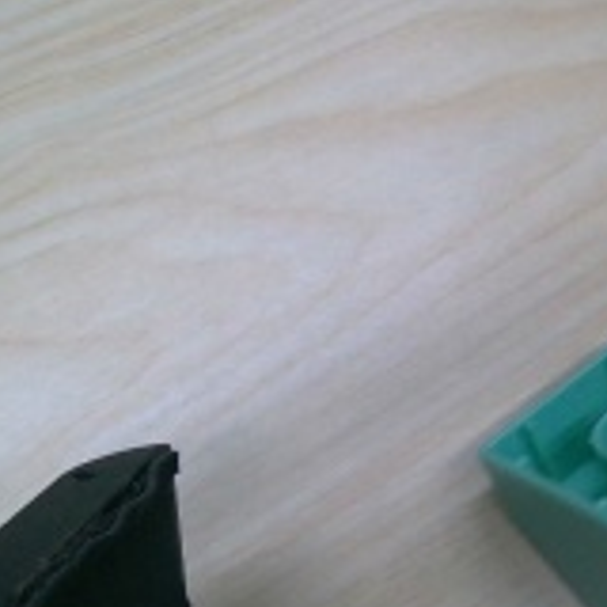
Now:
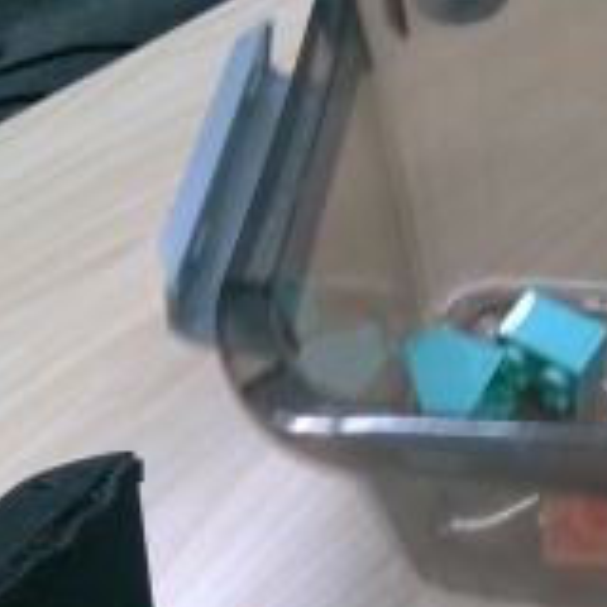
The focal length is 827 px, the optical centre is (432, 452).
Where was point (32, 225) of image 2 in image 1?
out of view
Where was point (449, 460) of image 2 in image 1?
moved
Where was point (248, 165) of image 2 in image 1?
out of view
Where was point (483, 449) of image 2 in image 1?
moved
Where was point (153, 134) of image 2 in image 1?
out of view
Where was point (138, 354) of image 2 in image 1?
out of view
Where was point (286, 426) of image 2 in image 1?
out of view
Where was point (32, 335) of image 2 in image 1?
out of view
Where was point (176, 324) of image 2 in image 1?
out of view
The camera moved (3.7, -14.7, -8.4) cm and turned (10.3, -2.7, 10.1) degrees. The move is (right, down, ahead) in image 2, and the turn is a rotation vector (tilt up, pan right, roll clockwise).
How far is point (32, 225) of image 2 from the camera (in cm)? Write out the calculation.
Same point in image 1: out of view, so can't triangulate
Depth ~ 35.6 cm
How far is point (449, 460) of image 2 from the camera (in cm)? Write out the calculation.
Same point in image 1: it moved, so can't triangulate
Depth ~ 14.4 cm
